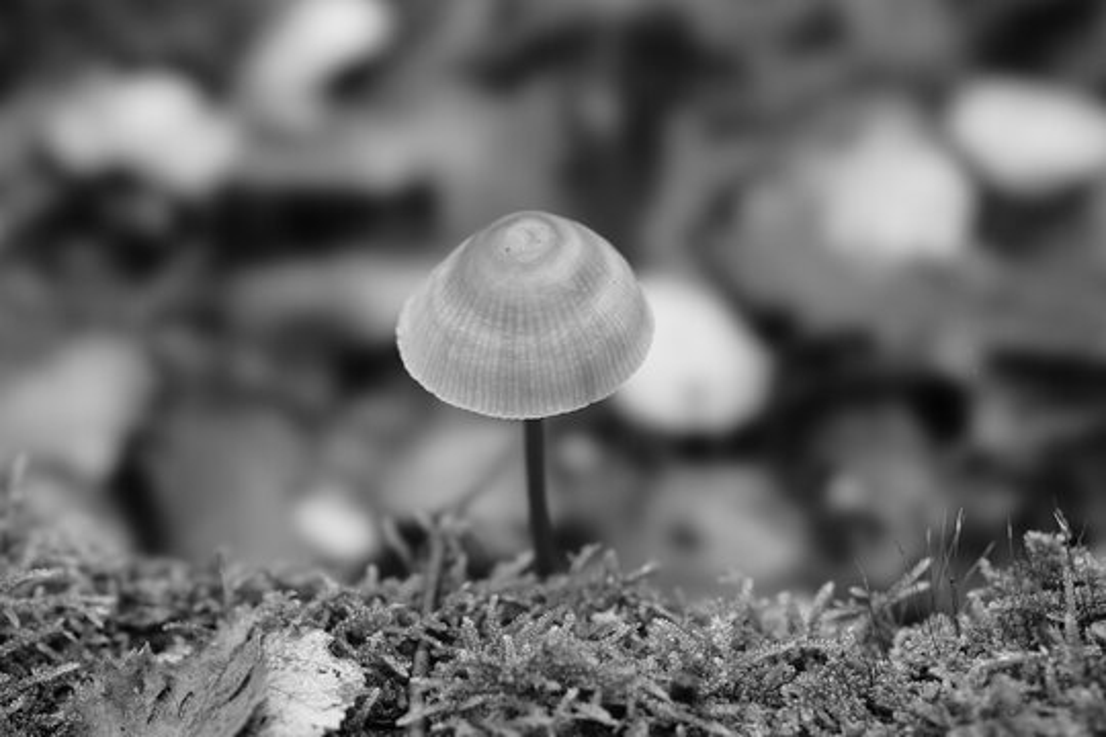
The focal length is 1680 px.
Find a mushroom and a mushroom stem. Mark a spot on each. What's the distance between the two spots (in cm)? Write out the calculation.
Mushroom: pixel (527, 334), depth: about 13.3 cm
Mushroom stem: pixel (537, 502), depth: about 15.1 cm
Offset in the image plane: about 1.5 cm
Depth offset = 15.1 - 13.3 = 1.8 cm
Straight-line distance = sqrt(offset in the image plane^2 + depth offset^2) = sqrt(1.5^2 + 1.8^2) = 2.3 cm
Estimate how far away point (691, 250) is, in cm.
19.2
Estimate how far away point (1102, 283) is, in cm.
18.4
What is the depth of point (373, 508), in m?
0.176
